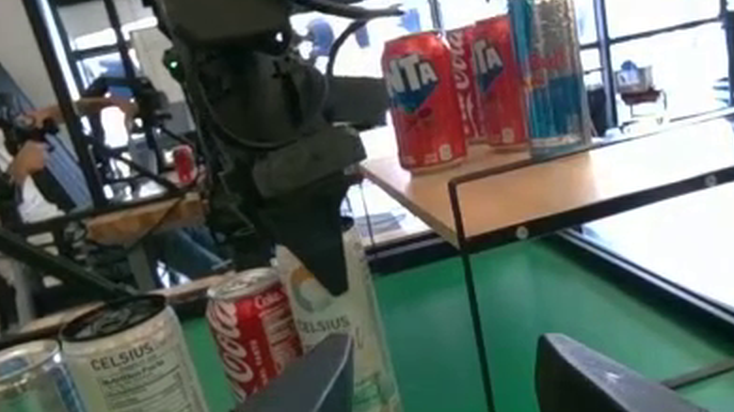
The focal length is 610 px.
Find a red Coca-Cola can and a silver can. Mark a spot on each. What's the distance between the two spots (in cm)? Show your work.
Red Coca-Cola can: pixel (251, 322), depth ≈ 41.4 cm
Silver can: pixel (17, 388), depth ≈ 38.3 cm
Difference in the image plane ≈ 14.6 cm
Depth difference = 41.4 − 38.3 = 3.1 cm
Straight-line distance = √(difference in the image plane² + depth difference²) = √(14.6² + 3.1²) = 14.9 cm
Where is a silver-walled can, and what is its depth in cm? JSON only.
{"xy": [127, 352], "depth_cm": 33.3}
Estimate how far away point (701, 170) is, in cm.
39.5
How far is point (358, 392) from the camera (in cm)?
42.9
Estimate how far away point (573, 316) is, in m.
0.584
